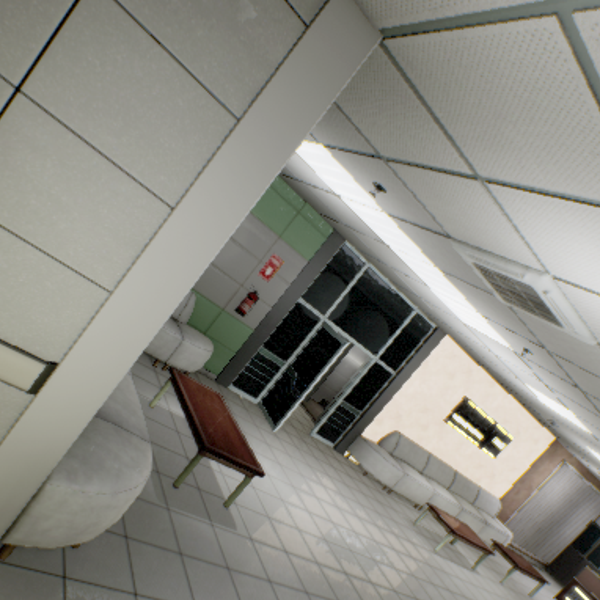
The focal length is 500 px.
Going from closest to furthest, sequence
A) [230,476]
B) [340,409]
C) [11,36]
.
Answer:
[11,36]
[230,476]
[340,409]

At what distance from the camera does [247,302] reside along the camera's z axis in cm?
814

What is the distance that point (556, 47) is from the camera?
1.74m

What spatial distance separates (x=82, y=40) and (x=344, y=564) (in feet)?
18.7

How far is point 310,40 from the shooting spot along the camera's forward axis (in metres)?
2.29

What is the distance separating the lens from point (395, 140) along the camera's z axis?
3.35 m

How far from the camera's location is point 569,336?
4.43 m

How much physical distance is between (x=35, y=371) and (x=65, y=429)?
1.22 ft

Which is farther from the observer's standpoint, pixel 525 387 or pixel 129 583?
pixel 525 387

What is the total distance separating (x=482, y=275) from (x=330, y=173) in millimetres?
1893

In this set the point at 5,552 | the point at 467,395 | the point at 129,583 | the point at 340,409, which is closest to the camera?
the point at 5,552

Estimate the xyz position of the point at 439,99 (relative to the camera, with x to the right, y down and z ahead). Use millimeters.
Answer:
(650, -933, 2530)

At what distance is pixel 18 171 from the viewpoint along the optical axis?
6.57ft

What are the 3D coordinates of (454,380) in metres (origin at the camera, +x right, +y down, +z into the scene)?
(3.35, 1.83, 11.10)

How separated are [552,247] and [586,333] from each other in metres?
1.25

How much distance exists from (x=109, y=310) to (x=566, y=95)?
79.5 inches

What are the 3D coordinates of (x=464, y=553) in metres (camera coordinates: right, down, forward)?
(3.42, 5.37, 10.33)

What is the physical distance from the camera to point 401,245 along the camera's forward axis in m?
5.99

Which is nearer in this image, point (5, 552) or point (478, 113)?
point (478, 113)

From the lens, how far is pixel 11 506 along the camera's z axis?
8.00 feet

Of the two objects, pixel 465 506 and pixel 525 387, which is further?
pixel 465 506

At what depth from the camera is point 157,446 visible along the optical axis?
16.4 ft

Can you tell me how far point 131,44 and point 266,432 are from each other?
681cm
